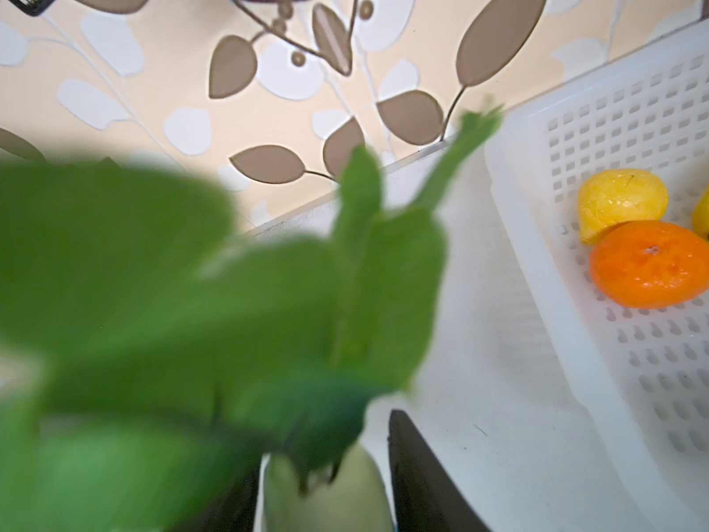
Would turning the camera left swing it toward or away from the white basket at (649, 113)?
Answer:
Away from
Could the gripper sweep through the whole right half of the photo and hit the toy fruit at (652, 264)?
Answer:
Yes
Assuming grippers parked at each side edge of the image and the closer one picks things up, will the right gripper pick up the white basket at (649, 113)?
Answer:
Yes
